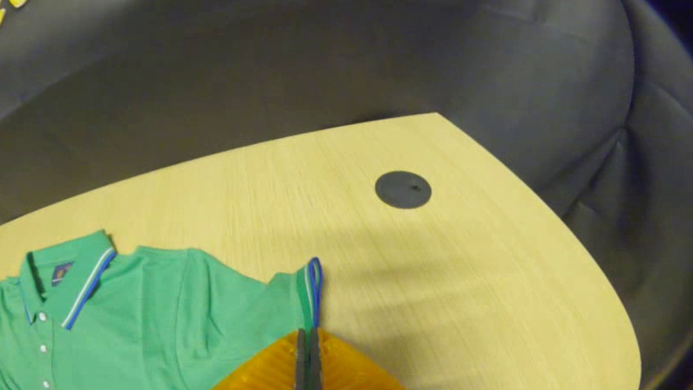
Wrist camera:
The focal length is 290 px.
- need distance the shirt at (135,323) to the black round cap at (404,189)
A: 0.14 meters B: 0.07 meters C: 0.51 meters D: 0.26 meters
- D
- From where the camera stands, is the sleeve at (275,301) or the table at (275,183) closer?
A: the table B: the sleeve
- B
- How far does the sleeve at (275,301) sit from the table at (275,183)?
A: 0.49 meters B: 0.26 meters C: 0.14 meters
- C
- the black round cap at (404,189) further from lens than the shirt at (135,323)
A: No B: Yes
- B
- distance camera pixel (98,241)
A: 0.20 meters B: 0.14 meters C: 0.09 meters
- A
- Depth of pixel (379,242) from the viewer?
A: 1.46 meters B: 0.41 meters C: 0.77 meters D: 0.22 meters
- D
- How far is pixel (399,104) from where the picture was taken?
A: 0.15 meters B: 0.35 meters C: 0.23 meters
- B
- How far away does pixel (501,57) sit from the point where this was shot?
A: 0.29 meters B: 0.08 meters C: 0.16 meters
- A
